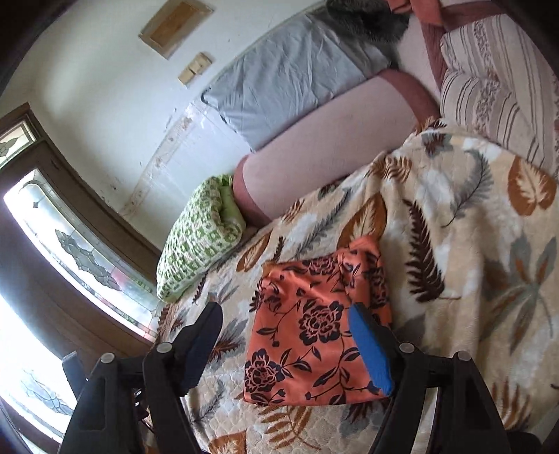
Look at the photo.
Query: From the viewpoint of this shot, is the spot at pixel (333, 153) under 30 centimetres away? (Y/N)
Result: N
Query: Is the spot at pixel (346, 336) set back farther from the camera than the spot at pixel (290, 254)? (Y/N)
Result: N
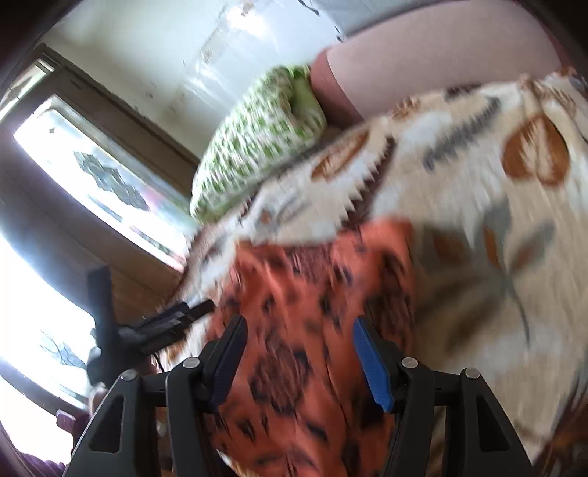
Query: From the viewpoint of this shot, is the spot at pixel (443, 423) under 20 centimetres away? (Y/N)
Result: Y
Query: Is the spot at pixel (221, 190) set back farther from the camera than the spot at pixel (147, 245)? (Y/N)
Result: N
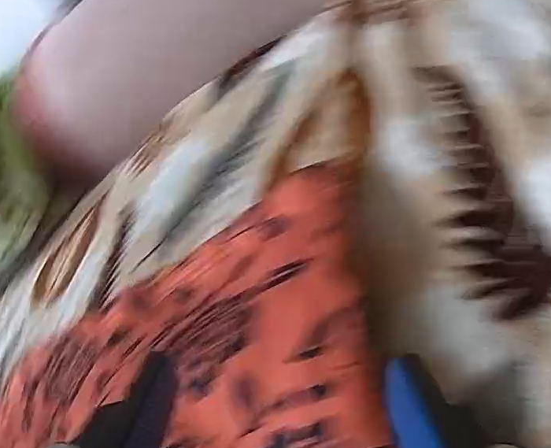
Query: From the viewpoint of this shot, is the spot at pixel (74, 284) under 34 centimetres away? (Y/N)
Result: N
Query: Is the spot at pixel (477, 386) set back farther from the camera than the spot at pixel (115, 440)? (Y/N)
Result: Y
